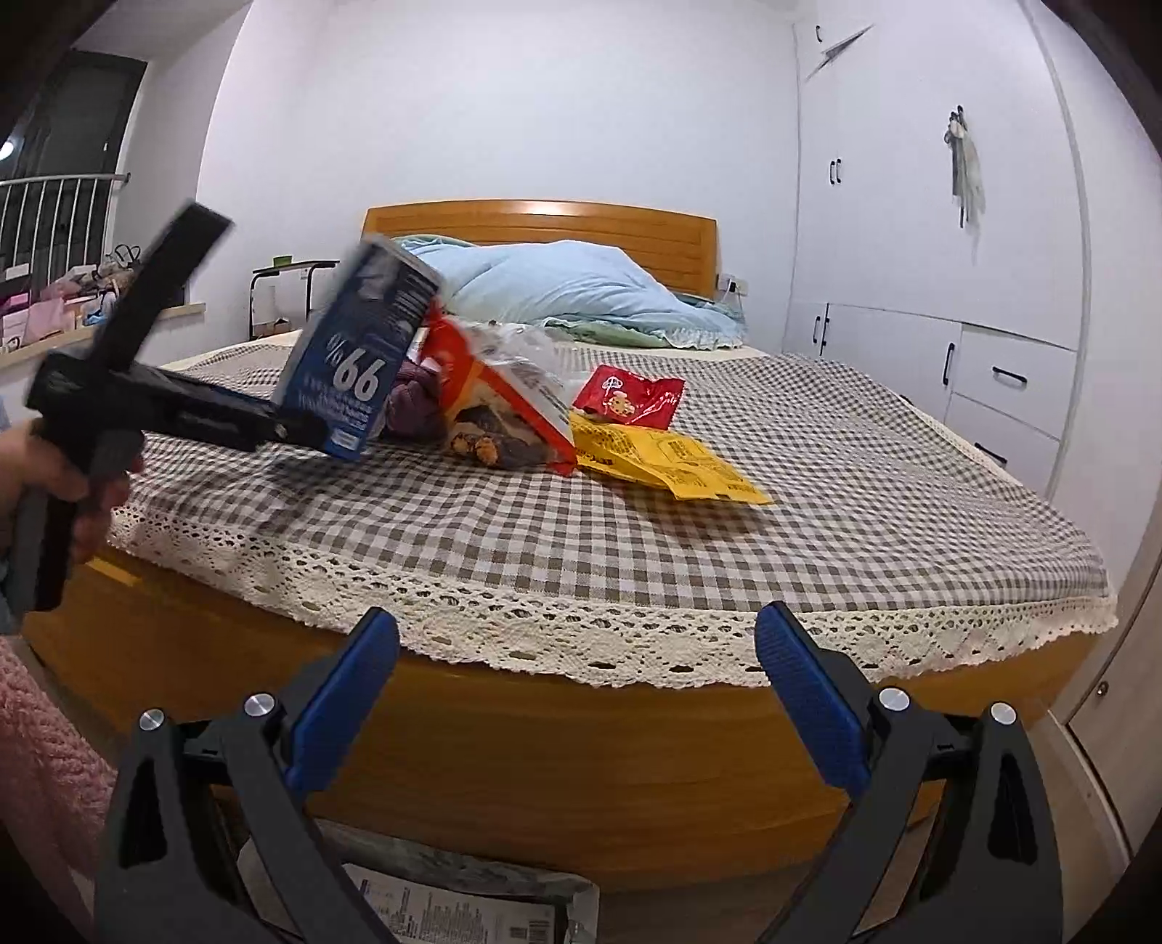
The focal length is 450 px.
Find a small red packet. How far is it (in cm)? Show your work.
Pixel: (627, 395)
Endpoints: (581, 388), (678, 406)
Size in pixels = sqrt((678 - 581)^2 + (406 - 388)^2) = 99 px
Physical size ≈ 8.7 cm
Depth = focal length * physical size / size in pixels = 450 * 8.7 / 99 = 39.5 cm
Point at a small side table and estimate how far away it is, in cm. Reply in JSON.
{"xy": [284, 290], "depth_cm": 172.4}
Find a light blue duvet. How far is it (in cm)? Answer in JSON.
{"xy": [567, 290], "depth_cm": 117.0}
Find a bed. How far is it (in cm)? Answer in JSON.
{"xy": [653, 566], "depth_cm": 19.2}
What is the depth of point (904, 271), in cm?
105.8
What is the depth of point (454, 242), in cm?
171.2
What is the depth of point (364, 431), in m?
0.26
